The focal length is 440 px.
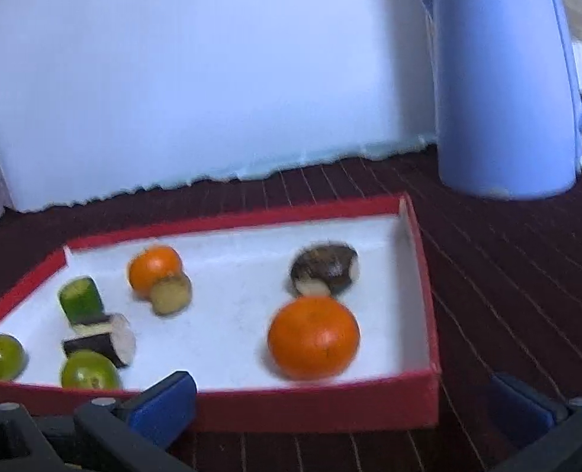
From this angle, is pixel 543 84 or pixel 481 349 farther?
pixel 543 84

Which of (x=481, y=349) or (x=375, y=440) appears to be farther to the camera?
(x=481, y=349)

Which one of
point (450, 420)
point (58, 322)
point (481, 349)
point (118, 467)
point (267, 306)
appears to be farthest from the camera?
point (58, 322)

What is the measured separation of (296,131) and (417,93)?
10.29 inches

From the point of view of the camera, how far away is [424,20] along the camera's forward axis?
2.468ft

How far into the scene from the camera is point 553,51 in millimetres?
331

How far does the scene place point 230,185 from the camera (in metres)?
0.579

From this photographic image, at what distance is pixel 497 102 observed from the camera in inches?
14.01

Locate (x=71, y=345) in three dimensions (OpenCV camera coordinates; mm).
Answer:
(-130, 61, 230)

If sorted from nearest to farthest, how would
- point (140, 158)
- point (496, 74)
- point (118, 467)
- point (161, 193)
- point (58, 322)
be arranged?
point (118, 467)
point (58, 322)
point (496, 74)
point (161, 193)
point (140, 158)

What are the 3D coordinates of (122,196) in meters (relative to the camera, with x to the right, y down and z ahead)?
(-0.267, -0.065, 0.660)

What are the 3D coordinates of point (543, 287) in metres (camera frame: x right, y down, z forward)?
(0.151, 0.029, 0.233)

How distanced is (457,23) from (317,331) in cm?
32.1

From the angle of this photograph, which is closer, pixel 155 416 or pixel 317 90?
pixel 155 416

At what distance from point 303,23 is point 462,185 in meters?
0.574

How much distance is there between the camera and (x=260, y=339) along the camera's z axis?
0.809ft

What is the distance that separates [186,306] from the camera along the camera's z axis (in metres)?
0.294

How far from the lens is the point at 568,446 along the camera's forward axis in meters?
0.061

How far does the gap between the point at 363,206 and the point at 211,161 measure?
0.713 metres

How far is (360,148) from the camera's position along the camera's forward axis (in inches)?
25.42

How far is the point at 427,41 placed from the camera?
0.767 m

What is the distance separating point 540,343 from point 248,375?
15.1 cm

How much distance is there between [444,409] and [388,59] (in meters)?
0.771
